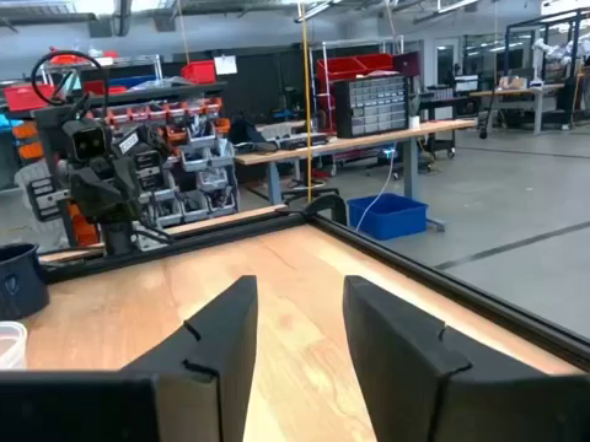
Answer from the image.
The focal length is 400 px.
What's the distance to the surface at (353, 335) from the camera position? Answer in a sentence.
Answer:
Relative to the camera, the surface at (353, 335) sits at a depth of 0.1 meters.
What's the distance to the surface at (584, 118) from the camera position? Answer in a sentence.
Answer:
Relative to the camera, the surface at (584, 118) sits at a depth of 6.2 meters.
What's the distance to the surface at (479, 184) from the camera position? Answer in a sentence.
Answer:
Relative to the camera, the surface at (479, 184) sits at a depth of 4.4 meters.
